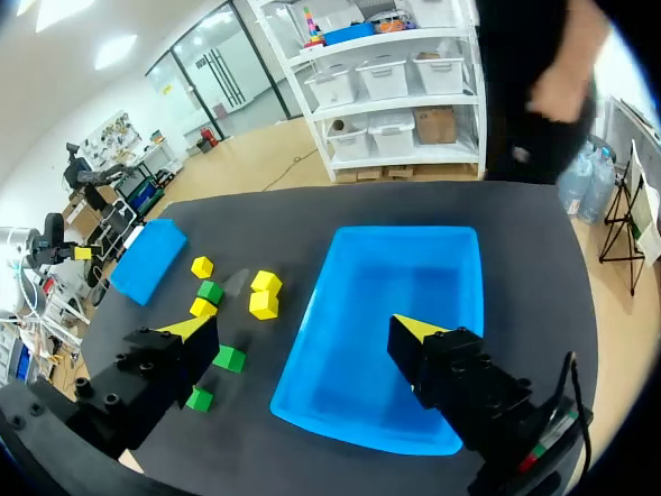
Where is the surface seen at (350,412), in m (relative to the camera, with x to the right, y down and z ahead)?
(0.026, 0.181, 0.215)

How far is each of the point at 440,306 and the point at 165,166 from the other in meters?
5.179

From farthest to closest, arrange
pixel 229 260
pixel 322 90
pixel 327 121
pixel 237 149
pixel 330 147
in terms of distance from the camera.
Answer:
pixel 237 149 > pixel 330 147 > pixel 327 121 > pixel 322 90 > pixel 229 260

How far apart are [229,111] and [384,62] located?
10.953ft

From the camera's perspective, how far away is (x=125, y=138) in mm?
2910

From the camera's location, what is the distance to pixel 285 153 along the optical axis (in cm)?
237.7

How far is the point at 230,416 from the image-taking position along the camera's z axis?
0.240 meters

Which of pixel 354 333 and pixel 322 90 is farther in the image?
pixel 322 90

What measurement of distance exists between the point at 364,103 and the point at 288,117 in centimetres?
252.4

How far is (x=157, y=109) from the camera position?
10.734 feet

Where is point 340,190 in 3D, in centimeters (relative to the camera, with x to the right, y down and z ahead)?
(2.1, -11.7, 47.1)

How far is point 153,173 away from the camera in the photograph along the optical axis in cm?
361.6

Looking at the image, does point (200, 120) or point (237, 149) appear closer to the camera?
point (237, 149)

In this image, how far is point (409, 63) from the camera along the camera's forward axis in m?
1.025

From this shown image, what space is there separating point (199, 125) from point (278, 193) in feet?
14.932

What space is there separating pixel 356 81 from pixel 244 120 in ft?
9.797

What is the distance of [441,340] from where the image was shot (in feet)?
0.270

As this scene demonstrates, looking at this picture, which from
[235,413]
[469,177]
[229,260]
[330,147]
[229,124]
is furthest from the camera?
[229,124]

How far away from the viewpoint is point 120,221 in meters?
2.012

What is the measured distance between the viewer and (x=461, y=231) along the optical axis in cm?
23.5

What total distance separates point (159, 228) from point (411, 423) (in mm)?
725

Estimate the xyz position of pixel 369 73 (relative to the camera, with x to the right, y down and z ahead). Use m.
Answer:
(0.240, -0.967, 1.052)
